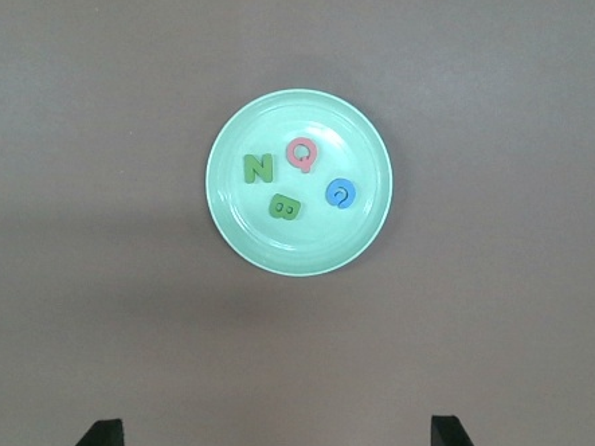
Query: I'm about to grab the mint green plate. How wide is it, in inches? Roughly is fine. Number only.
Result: 8
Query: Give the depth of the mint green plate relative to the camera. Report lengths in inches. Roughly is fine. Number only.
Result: 23
